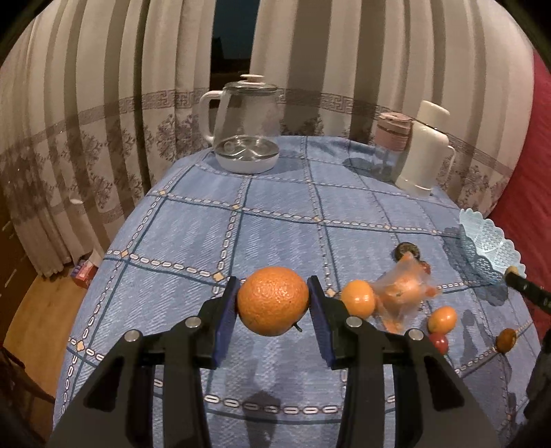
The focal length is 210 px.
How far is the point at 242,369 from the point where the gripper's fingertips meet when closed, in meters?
0.091

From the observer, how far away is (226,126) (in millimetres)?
431

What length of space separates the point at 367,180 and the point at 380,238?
0.715 feet

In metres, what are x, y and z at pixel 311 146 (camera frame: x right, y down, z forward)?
(0.103, -0.219, 0.545)

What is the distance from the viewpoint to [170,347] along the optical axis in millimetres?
60

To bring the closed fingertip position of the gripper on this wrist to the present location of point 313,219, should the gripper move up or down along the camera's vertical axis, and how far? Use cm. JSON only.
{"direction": "up", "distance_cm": 4.7}

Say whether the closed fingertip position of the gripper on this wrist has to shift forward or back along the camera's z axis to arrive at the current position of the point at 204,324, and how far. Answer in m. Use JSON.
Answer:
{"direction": "back", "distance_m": 0.055}

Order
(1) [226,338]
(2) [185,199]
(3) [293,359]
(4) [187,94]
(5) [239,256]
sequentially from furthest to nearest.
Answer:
(4) [187,94] → (2) [185,199] → (5) [239,256] → (3) [293,359] → (1) [226,338]

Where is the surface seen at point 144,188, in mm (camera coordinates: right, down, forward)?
(-445, -134, 627)

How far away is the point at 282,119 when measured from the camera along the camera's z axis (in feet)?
1.946

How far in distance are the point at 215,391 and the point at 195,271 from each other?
0.133 metres

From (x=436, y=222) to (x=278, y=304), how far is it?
0.440 metres

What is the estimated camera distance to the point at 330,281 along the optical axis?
238 millimetres

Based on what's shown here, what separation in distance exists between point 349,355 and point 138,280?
0.222 meters

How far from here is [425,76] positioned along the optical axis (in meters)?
0.409

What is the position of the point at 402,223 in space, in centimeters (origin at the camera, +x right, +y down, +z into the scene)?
(23.9, -0.7, 34.2)

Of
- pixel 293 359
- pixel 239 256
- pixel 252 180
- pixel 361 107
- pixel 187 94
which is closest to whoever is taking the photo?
pixel 293 359

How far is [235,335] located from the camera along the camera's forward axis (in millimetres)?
176

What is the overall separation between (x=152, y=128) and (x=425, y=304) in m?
0.718

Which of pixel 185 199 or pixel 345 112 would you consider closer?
pixel 185 199

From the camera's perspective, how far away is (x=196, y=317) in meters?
0.078

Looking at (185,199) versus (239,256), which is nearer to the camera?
(239,256)

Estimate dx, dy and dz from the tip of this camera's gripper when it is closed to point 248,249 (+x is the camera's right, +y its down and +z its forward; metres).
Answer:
(-0.030, -0.007, 0.130)

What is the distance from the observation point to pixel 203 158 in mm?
476

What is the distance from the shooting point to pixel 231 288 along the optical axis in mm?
104

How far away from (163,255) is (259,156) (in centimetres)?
29.8
